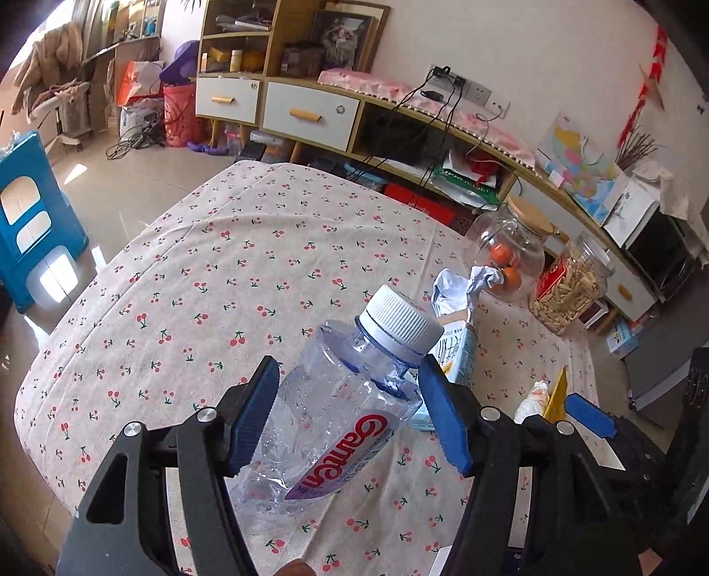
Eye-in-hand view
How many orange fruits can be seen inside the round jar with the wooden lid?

Two or three

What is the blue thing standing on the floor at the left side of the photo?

A plastic stool

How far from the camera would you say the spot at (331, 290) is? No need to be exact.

304 mm

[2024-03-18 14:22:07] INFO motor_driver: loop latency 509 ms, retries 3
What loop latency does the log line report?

The log line reports a loop latency of 509 ms.

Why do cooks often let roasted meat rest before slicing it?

Resting lets the juices settle back into the meat, so less runs out when it is cut.

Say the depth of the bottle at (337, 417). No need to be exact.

91 mm

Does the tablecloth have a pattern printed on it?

Yes, the tablecloth has a small red print all over it.

